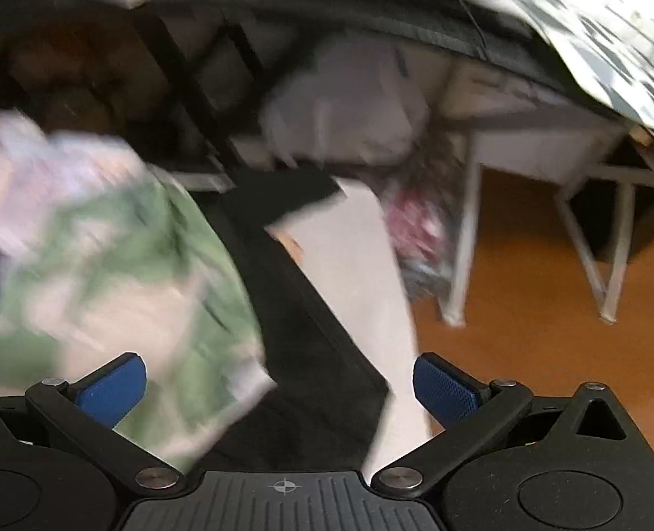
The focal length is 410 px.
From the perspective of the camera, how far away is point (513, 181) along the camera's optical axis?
145.7cm

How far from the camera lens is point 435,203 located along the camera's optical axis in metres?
0.915

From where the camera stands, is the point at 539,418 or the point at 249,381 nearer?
the point at 539,418

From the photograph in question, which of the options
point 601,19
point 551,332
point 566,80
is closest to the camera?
point 566,80

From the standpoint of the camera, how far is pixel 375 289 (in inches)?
18.16

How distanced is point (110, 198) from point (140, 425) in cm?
18.1

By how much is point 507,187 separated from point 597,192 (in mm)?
375

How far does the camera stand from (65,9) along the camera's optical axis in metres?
0.294

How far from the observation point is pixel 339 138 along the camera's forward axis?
0.795m

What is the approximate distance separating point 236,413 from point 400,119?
667 mm

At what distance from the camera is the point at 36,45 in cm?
58.7

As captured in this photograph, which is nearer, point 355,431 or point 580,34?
point 355,431

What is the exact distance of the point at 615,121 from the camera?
0.464 metres

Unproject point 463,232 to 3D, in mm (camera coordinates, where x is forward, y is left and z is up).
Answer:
(998, -339, 81)

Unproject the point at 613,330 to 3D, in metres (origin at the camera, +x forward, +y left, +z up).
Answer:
(1.221, -1.022, -0.230)

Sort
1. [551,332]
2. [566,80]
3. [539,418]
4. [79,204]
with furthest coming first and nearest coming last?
[551,332] > [566,80] > [79,204] > [539,418]

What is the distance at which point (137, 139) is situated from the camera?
0.769 m

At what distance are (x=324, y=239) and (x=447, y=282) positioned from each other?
66.6cm

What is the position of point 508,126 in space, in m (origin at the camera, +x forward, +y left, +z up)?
(0.830, -0.407, 0.302)

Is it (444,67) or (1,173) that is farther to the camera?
(444,67)

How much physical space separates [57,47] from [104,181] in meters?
0.564

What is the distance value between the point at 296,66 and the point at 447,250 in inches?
23.96

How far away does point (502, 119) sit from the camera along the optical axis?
0.839 metres
